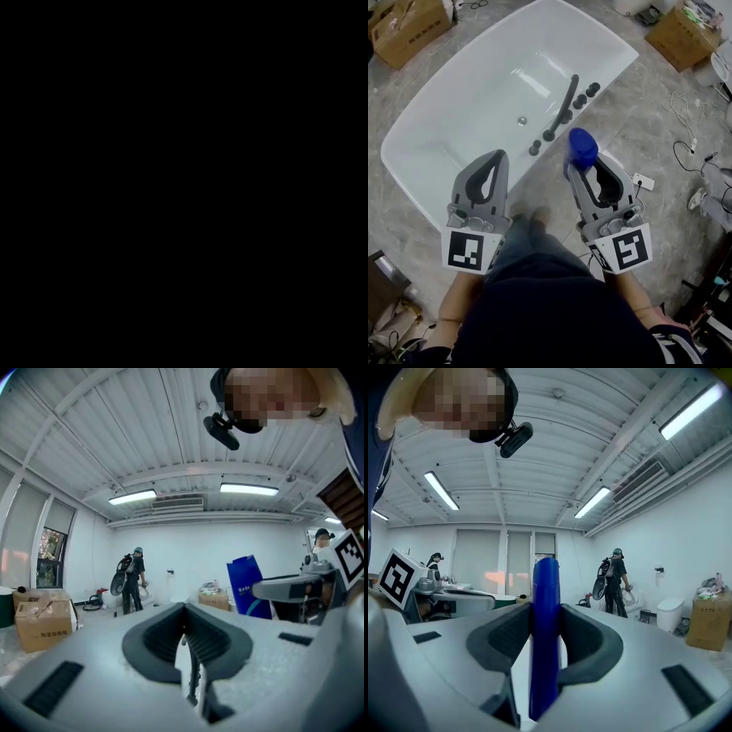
Point column 224, row 508 or point column 152, row 477, which one's closer?
point column 152, row 477
Estimate the distance between the camera and point column 255, row 554. Roughly is fine. Write numbers in words.
two hundred fifty-five centimetres
From the camera's point of view, is point column 120, row 492 or point column 251, row 518 farther away?
point column 251, row 518
Work out how far point column 255, row 554 is from point column 120, row 492. Roughly is fine. Write numbers in words.
three hundred seventy-four centimetres
